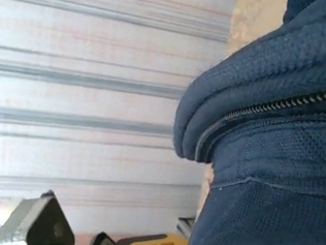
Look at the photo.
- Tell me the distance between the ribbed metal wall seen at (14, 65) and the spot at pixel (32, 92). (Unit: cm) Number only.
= 4.9
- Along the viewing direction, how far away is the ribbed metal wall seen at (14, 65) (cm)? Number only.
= 66.8
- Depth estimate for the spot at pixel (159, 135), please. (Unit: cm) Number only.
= 76.7
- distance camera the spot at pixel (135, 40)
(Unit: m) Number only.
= 0.715
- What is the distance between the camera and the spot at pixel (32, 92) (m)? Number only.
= 0.685
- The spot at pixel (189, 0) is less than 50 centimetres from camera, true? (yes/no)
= no
